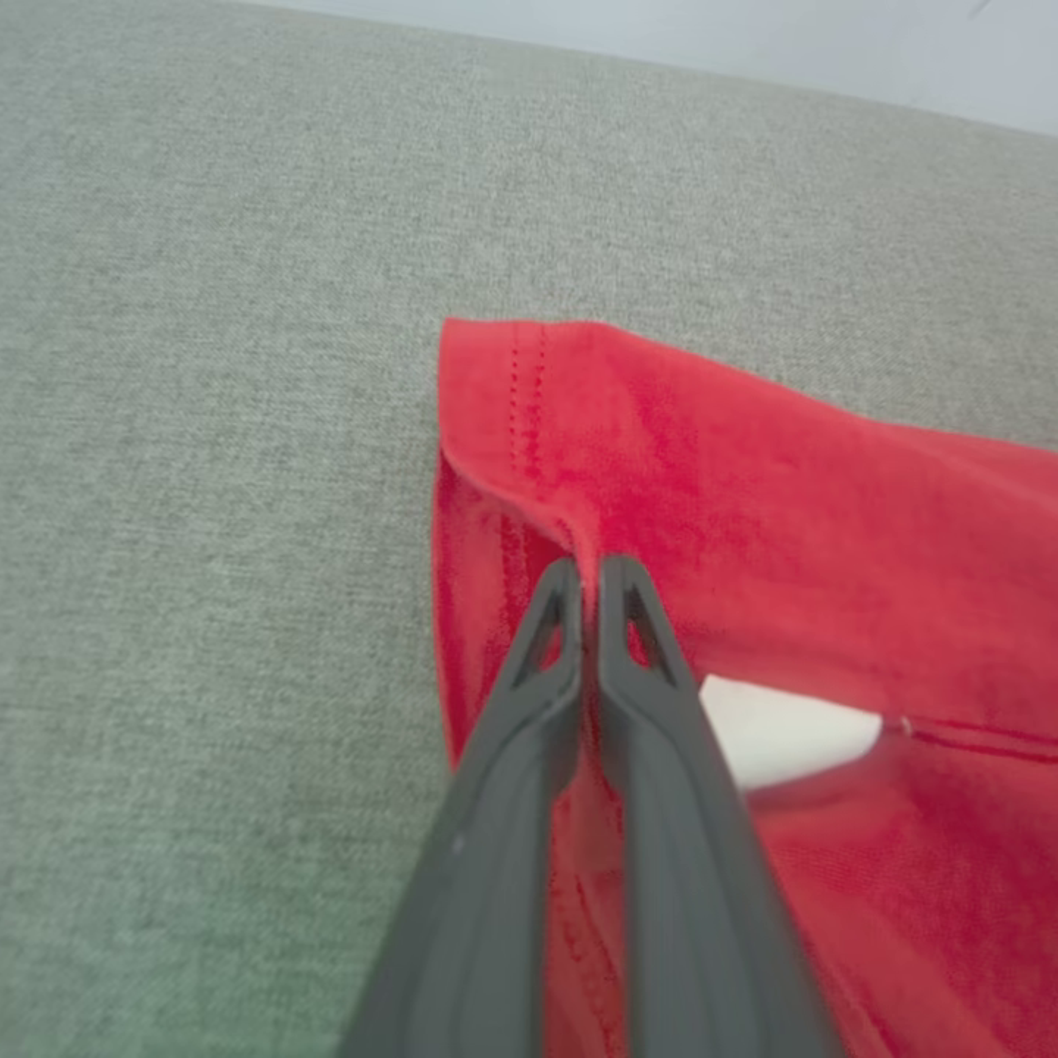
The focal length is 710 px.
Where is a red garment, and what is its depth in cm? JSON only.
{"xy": [1033, 864], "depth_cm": 10.7}
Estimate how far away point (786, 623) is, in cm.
11.9
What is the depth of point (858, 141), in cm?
23.7
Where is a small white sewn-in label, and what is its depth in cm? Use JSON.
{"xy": [792, 736], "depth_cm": 11.3}
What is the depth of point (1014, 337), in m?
0.18
